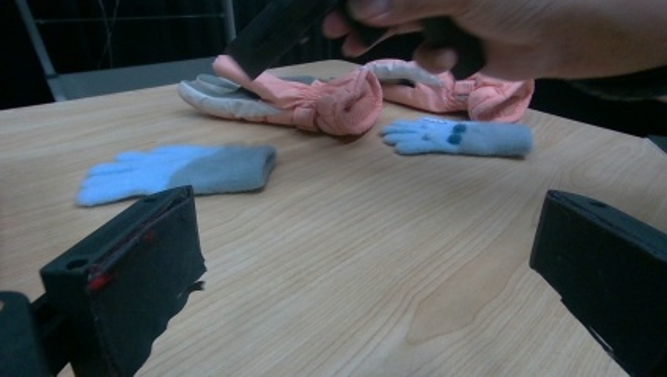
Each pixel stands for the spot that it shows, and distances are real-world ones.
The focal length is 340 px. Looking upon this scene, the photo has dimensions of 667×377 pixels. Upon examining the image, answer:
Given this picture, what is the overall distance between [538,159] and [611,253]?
271 mm

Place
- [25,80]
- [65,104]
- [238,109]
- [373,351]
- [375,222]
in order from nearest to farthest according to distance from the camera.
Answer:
[373,351], [375,222], [238,109], [65,104], [25,80]

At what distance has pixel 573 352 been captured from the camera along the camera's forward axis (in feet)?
0.470

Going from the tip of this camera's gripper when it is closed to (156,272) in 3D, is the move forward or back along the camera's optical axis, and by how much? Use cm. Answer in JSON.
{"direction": "back", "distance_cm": 4.0}

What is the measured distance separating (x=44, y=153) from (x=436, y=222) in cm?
32.7

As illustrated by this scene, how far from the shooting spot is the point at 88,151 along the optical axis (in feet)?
0.969

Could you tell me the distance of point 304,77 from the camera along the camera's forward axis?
37.8 centimetres

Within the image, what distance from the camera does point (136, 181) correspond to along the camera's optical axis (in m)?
0.242

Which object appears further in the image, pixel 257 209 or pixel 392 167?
pixel 392 167

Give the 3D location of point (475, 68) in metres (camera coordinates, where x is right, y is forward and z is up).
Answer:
(0.088, 0.210, 0.075)

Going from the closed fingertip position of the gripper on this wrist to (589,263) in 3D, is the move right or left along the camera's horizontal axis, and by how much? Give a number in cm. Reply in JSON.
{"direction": "right", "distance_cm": 4.3}

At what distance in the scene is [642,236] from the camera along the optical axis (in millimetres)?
62

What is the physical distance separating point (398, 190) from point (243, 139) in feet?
0.524

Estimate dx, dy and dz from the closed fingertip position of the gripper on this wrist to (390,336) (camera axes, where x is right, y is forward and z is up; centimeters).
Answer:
(1.5, 3.4, -5.7)

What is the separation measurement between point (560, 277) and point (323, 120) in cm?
25.9

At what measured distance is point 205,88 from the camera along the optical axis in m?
0.366

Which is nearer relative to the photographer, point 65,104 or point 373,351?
point 373,351

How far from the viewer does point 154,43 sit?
4.668ft

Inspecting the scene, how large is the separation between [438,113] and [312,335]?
0.318m

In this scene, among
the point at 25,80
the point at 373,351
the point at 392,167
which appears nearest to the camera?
the point at 373,351

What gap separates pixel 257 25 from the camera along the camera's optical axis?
0.635 feet

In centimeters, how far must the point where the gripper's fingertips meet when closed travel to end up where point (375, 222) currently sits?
10.7

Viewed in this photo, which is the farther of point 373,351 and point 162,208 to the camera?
point 373,351

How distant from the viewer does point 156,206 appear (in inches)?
3.08

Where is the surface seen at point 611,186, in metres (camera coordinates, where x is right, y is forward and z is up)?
(0.216, 0.264, 0.002)

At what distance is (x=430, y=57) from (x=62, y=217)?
0.828 feet

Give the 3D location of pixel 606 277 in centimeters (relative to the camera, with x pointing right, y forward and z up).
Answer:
(5.3, 6.6, -1.7)
